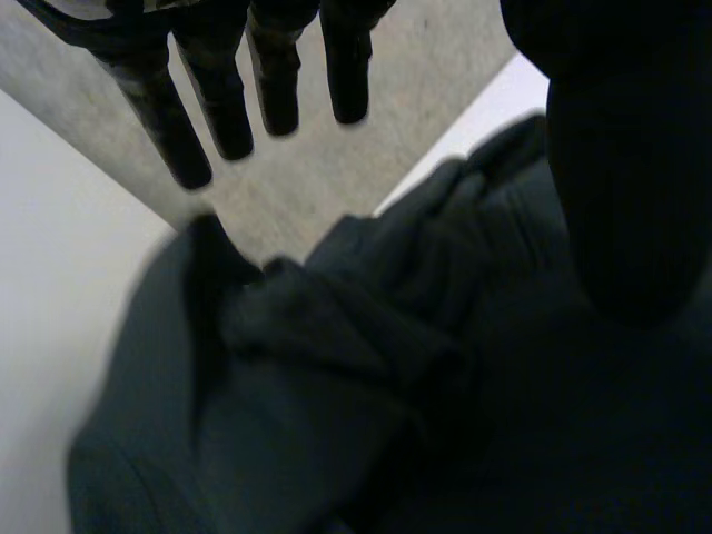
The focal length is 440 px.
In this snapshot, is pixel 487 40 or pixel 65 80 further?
pixel 487 40

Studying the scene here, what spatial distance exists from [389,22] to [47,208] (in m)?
0.39

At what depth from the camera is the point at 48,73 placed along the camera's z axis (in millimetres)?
421

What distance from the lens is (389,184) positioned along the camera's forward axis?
518 mm

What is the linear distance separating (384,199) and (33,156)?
1.141 ft

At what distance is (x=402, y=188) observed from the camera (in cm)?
50.2

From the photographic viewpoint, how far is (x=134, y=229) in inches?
16.12

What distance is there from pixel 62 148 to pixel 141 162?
70 millimetres

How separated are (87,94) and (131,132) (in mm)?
52

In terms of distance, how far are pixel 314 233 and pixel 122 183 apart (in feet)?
0.69

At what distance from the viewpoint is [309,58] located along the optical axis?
1.538 ft

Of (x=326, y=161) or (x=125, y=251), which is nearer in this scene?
(x=125, y=251)

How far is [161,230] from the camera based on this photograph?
44.1 centimetres

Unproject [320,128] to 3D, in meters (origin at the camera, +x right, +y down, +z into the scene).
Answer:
(-0.040, -0.159, 0.488)

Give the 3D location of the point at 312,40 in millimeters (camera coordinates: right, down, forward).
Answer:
(-48, -247, 465)

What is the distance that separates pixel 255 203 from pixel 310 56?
170 mm

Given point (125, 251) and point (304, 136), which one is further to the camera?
point (304, 136)

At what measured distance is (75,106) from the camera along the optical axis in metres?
0.43

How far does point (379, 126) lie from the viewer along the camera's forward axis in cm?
50.1

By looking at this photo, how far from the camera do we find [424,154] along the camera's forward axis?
0.52m

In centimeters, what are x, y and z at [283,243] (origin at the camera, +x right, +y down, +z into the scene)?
(-8.6, -3.2, 50.7)
